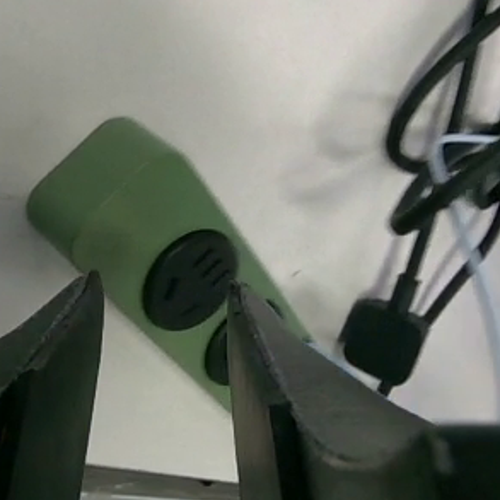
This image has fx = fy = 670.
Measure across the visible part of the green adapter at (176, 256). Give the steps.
Real size ≈ 4.5 cm
Edge pixels: (121, 312), (222, 210)
Size in pixels = √((222 − 121)² + (312 − 210)²) = 144 px
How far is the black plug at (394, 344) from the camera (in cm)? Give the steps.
Real size ≈ 4.0 cm
Edge pixels: (369, 299), (410, 372)
Size in pixels = √((410 − 369)² + (372 − 299)²) = 84 px
Depth = focal length × real size / size in pixels = 670 × 4.0 / 84 = 31.9 cm
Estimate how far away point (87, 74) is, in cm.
19.7
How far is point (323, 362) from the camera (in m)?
0.097
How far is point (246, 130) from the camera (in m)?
0.243
